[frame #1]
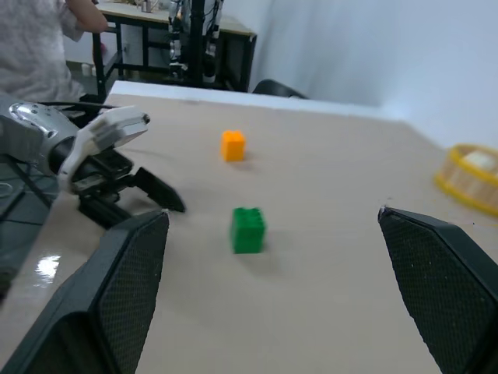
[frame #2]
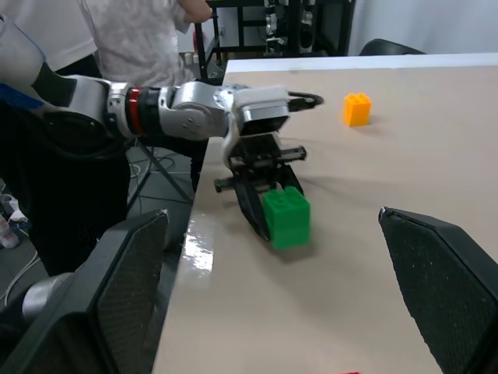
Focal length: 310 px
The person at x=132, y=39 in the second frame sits 1.065 meters from the camera.
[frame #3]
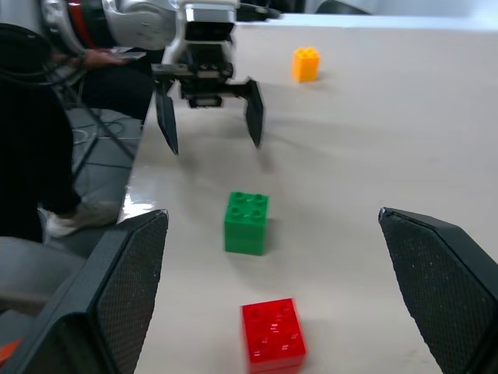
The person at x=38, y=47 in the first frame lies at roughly 0.988 meters from the camera.
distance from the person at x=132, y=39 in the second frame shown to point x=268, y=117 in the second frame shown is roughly 1.018 meters
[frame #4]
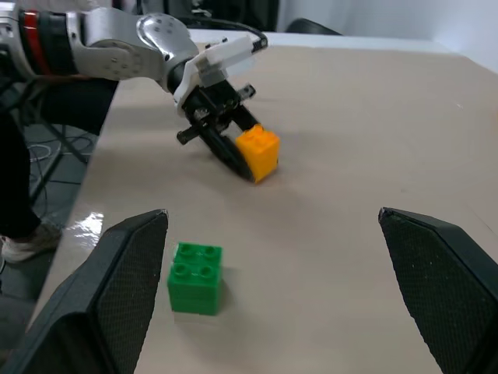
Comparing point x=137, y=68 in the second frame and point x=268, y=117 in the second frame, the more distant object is point x=137, y=68 in the second frame.
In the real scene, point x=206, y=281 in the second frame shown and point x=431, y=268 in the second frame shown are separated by 0.213 meters, point to point.
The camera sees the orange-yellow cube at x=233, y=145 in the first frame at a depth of 0.470 meters.
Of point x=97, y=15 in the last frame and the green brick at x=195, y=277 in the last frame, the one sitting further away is point x=97, y=15 in the last frame.
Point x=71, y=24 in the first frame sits 1.082 meters from the camera.
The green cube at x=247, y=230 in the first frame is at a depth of 0.303 meters.
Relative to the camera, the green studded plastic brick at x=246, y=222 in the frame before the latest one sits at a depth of 0.214 meters.
